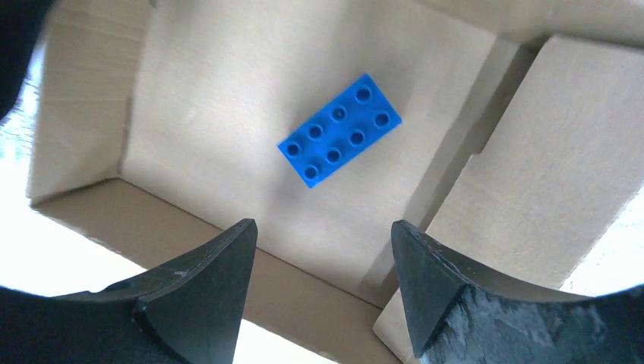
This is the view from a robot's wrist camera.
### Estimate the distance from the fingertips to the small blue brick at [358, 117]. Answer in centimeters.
6.2

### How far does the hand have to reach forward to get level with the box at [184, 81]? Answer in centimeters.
10.5

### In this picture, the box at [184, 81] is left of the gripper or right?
left

